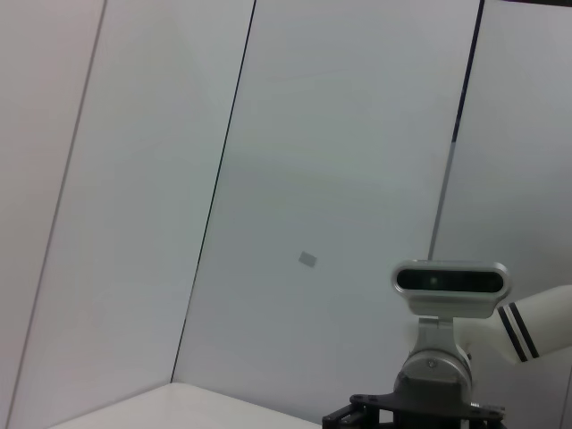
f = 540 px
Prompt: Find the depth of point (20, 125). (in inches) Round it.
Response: Approx. 20 inches

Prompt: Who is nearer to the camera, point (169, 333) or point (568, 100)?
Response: Point (169, 333)

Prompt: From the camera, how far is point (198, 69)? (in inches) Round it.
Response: Approx. 32 inches

